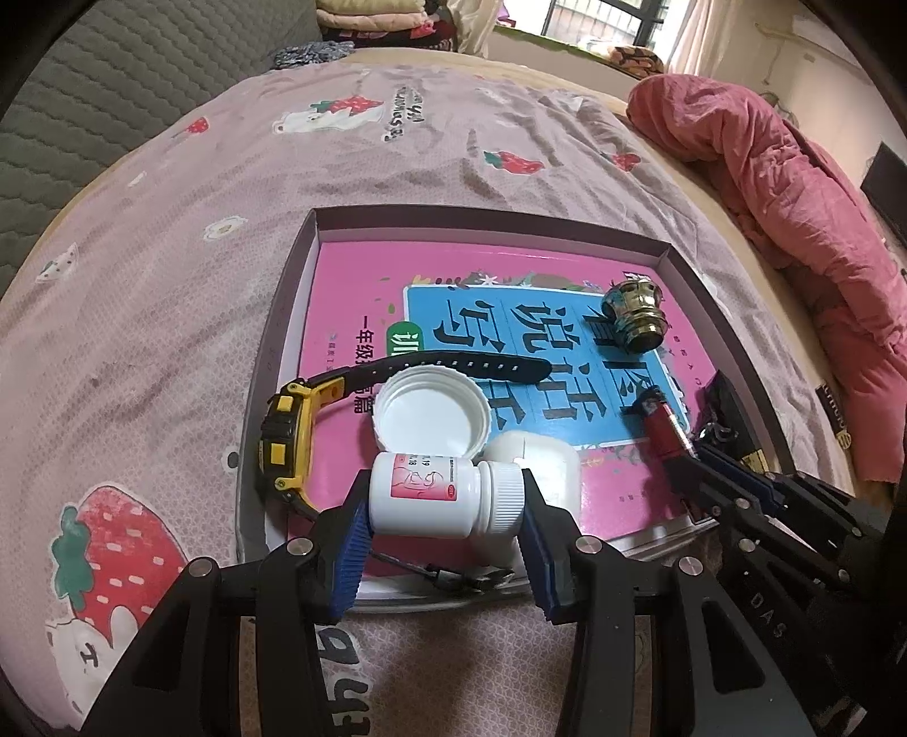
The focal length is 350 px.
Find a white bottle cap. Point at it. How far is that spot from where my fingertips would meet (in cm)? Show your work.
Where the fingertips would meet: pixel (447, 479), depth ≈ 13.1 cm
White bottle cap: pixel (429, 410), depth ≈ 15.0 cm
Forward = object depth - fingertip depth = 15.0 - 13.1 = 1.9 cm
Right of the fingertips ≈ -0.7 cm
Down from the fingertips ≈ -2.5 cm
Distance = sqrt(forward^2 + right^2 + down^2) = sqrt(1.9^2 + (-0.7)^2 + (-2.5)^2) = 3.2 cm
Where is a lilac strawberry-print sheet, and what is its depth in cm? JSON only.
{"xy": [156, 397], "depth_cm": 14.2}
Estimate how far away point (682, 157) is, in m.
0.591
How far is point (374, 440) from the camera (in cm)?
15.3
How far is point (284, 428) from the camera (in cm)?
10.7
